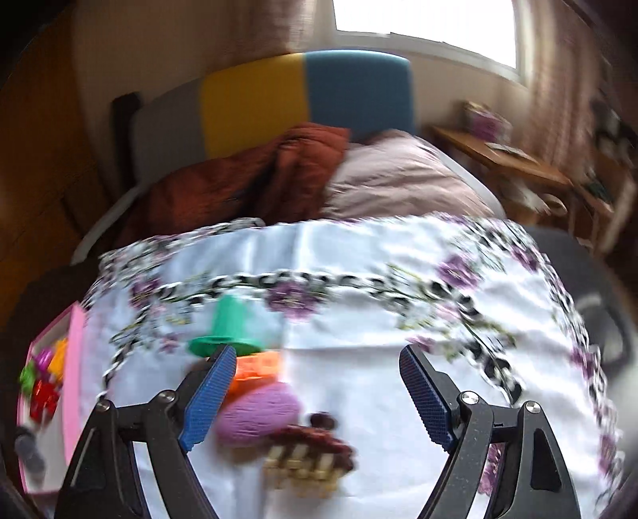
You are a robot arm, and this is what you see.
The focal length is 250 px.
Report the depth value at point (325, 410). Answer: 18 cm
Quick one: point (122, 238) or point (311, 371), which is farther out from the camera? Answer: point (122, 238)
How far is point (325, 410) away from point (177, 341)? Answer: 17 cm
Looking at this photo, is point (357, 247) or point (117, 193) farther from where the picture was taken? Answer: point (117, 193)
